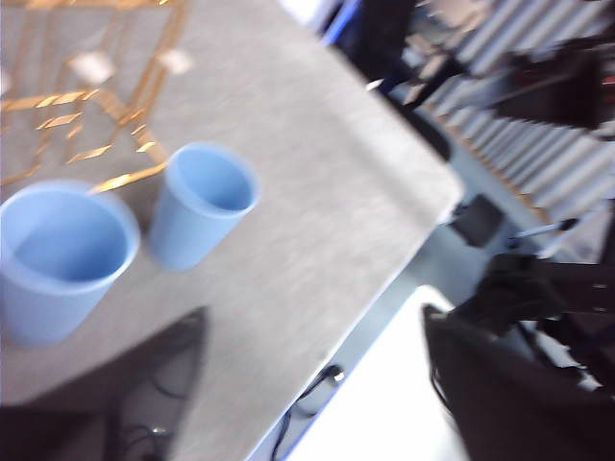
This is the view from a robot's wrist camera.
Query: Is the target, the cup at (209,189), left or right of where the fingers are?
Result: left
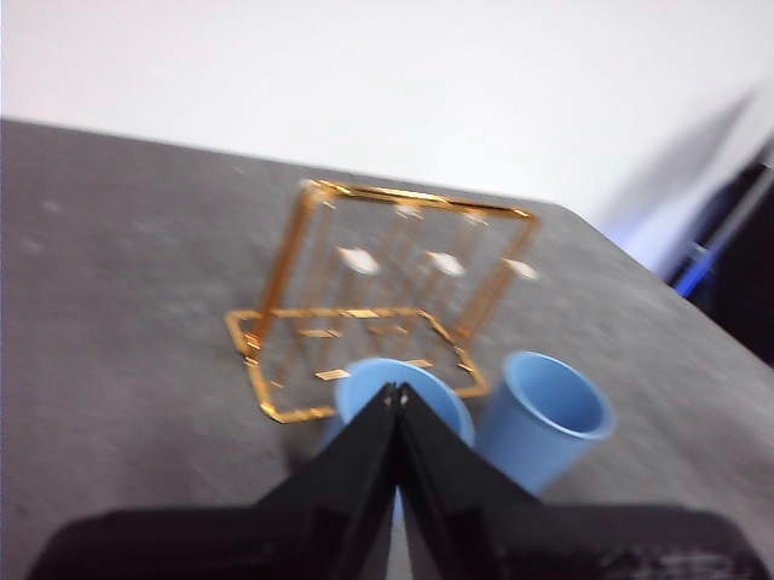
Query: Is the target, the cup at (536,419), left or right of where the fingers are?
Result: right
